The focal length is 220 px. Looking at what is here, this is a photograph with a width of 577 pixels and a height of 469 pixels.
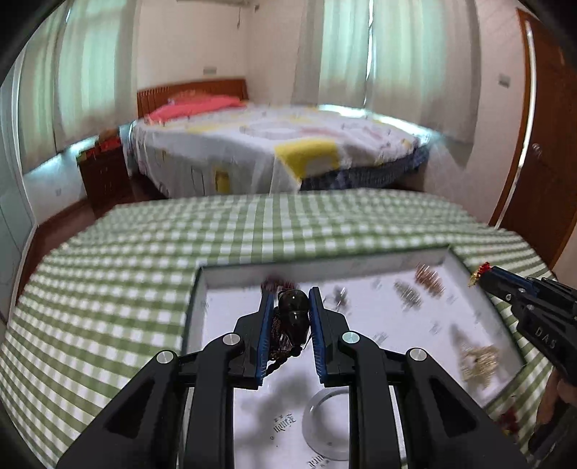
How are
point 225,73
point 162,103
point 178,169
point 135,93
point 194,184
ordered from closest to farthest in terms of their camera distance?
point 194,184 → point 178,169 → point 135,93 → point 162,103 → point 225,73

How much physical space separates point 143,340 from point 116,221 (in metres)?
0.33

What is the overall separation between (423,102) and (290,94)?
133.3 centimetres

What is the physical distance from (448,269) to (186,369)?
0.33 m

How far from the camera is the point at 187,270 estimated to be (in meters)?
0.25

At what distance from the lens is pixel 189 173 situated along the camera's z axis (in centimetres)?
76.3

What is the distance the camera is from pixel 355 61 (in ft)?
4.08

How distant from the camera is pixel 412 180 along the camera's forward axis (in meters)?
1.52

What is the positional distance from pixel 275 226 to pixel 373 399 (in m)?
0.30

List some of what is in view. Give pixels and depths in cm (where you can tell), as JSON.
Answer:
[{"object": "white shallow tray", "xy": [361, 269], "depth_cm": 24.9}, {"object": "pearl strand", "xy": [478, 361]}, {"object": "dark beaded bracelet", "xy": [292, 314]}, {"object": "clear round dome", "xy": [330, 429]}]

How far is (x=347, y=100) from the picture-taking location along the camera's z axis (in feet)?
4.86

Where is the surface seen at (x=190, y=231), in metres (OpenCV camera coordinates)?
(-0.156, -0.015, 0.317)

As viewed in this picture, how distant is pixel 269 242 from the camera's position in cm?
30.5

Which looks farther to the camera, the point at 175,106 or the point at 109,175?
the point at 175,106

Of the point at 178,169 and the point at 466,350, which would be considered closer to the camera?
the point at 466,350

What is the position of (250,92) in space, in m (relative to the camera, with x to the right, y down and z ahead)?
(-0.499, -1.812, 2.230)

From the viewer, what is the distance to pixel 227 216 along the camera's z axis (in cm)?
35.7

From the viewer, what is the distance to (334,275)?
247mm
